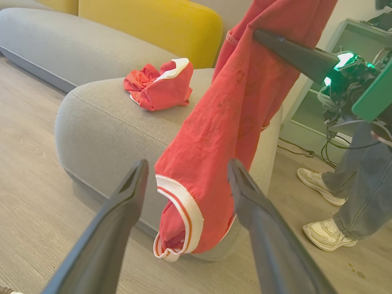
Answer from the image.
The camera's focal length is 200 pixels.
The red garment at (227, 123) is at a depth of 18.8 centimetres.
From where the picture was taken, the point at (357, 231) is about 73.8 centimetres away.
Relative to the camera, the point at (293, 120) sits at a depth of 155.6 centimetres.
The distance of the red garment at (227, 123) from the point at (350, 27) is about 157.5 centimetres.
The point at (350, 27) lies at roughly 120.9 centimetres from the camera.
